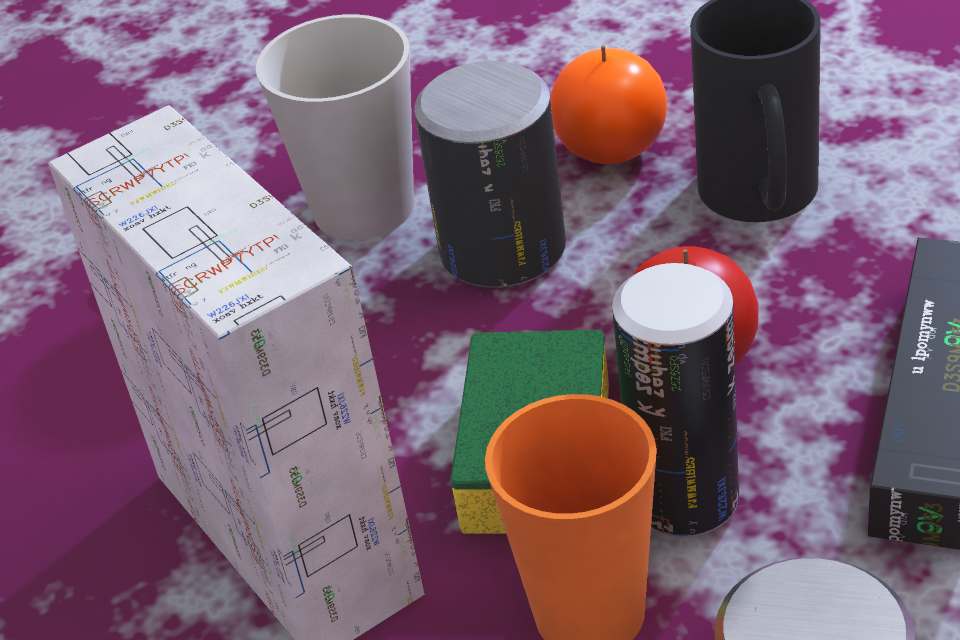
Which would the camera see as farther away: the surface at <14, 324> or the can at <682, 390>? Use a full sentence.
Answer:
Of the surface at <14, 324> and the can at <682, 390>, the one sitting further away is the surface at <14, 324>.
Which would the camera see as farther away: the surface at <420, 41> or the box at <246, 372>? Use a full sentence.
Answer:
Of the surface at <420, 41> and the box at <246, 372>, the one sitting further away is the surface at <420, 41>.
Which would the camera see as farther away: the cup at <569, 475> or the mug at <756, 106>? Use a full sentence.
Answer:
Of the cup at <569, 475> and the mug at <756, 106>, the one sitting further away is the mug.
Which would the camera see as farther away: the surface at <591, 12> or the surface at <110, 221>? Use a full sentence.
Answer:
Of the surface at <591, 12> and the surface at <110, 221>, the one sitting further away is the surface at <591, 12>.
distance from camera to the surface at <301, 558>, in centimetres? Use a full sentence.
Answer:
From the viewpoint of this photo, the surface at <301, 558> is 76.3 centimeters away.
